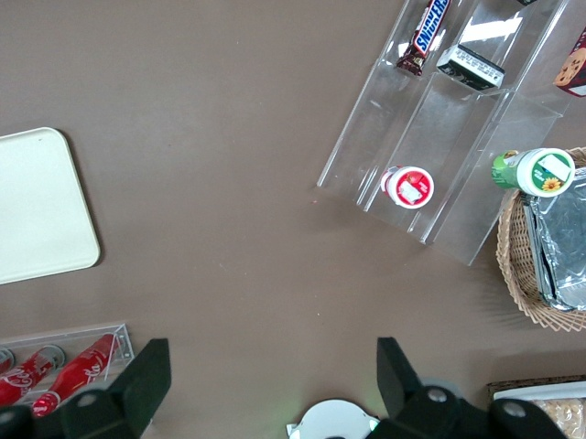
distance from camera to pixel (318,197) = 62.0 cm
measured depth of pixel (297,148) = 60.4 cm
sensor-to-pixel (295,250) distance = 63.8 cm
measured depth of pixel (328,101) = 58.9 cm
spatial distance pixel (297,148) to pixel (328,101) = 9.0 cm
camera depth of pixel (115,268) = 64.2 cm
